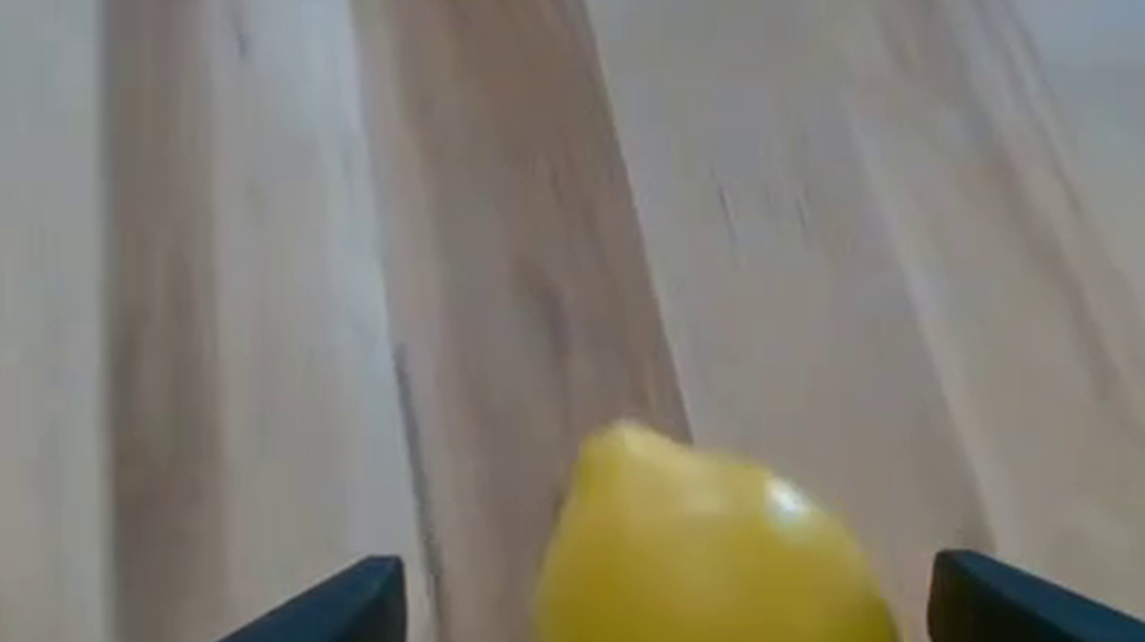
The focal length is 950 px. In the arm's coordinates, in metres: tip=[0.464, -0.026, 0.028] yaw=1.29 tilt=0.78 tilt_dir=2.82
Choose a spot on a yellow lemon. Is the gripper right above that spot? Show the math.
Yellow lemon: at (716, 626)
Where the gripper would land: (688, 585)
Error right in the image ≈ 0.003 m
Error up in the image ≈ -0.005 m
Image right, in the arm's axes = (cos(yaw), sin(yaw)) = (cos(1.29), sin(1.29)) = (0.277, 0.961)
Image up, in the arm's axes = (-sin(yaw), cos(yaw)) = (-0.961, 0.277)
Move = error right · image right + error up · image up = 0.003 · (0.277, 0.961) + (-0.005) · (-0.961, 0.277) = (0.006, 0.001) m
New position = tip + move = (0.464, -0.026) + (0.006, 0.001) = (0.470, -0.025) m
Length of the move = √(0.006² + 0.001²) = 0.006 m
Lined up (within 0.02 m)? 0.006 < 0.02, so yes
